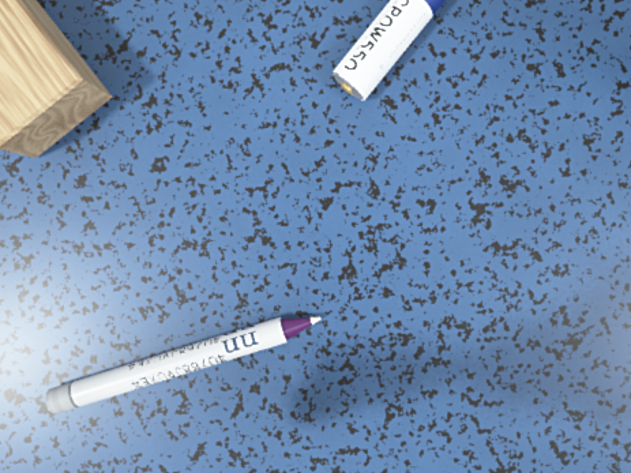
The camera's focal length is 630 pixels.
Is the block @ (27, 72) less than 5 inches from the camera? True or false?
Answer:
False.
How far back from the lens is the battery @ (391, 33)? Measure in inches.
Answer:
Approximately 8.1 inches.
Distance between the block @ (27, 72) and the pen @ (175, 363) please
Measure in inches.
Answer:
Approximately 4.1 inches.
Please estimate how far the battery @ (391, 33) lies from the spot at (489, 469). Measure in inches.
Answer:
Approximately 6.0 inches.
